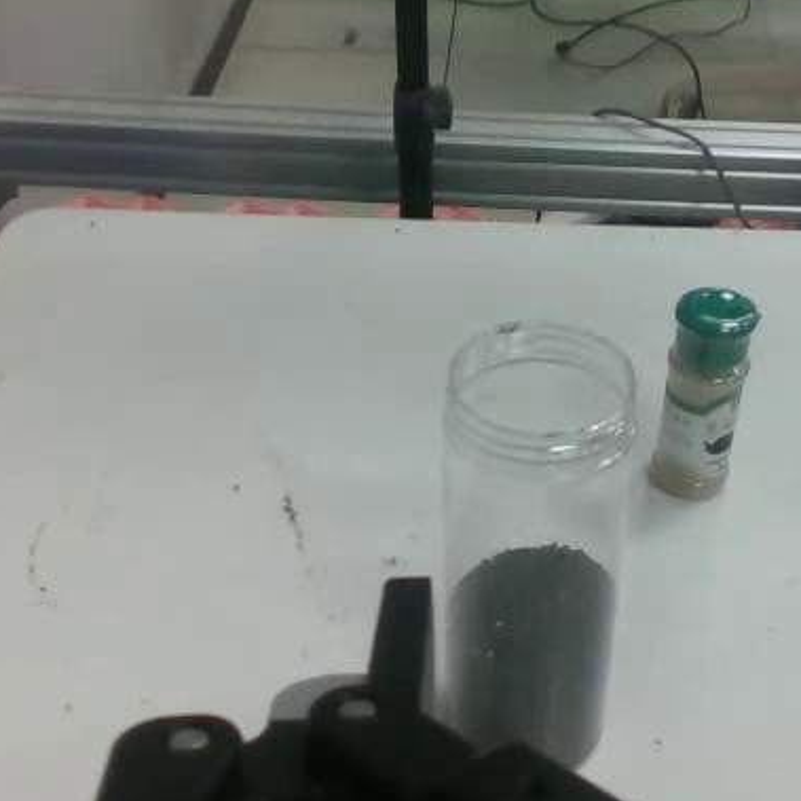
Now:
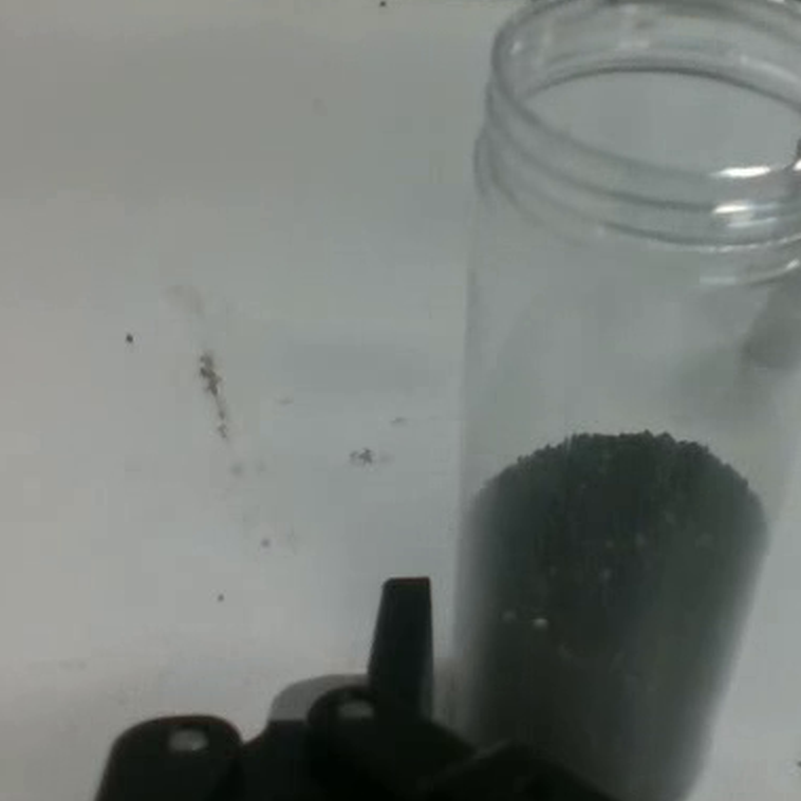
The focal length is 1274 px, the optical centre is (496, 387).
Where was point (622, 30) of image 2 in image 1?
[512, 344]
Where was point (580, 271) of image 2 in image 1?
[493, 475]
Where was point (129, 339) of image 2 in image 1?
[236, 487]
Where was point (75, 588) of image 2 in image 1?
[215, 649]
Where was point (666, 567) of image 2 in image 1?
[553, 618]
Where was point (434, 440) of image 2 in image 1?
[435, 549]
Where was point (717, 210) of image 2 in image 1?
[551, 450]
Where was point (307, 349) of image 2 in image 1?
[351, 491]
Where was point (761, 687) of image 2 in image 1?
[637, 698]
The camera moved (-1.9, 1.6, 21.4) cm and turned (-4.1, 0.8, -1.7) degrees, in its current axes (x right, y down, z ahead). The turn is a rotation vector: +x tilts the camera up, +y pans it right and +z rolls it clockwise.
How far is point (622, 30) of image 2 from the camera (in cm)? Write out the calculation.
In image 1: (512, 344)
Lens distortion: small
Without the rotation = (512, 344) rotated by (4.1, -0.8, 1.7) degrees = (497, 253)
Shift in y = 253 - 30 = 223 px
Pixels from centre = 253 - 387 = -134 px
Depth = (focal length * move down - pixels from centre * move ahead) / shift = (1274 * 1.6 - (-134) * 21.4) / 223 = (2038.4 - (-2867.6)) / 223 = 4906 / 223 = 22.0 cm
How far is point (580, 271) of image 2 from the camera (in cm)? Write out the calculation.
In image 1: (493, 475)
Lens distortion: small
Without the rotation = (493, 475) rotated by (4.1, -0.8, 1.7) degrees = (474, 383)
Shift in y = 383 - 271 = 112 px
Pixels from centre = 383 - 387 = -4 px
Depth = (focal length * move down - pixels from centre * move ahead) / shift = (1274 * 1.6 - (-4) * 21.4) / 112 = (2038.4 - (-85.6)) / 112 = 2124 / 112 = 19.0 cm
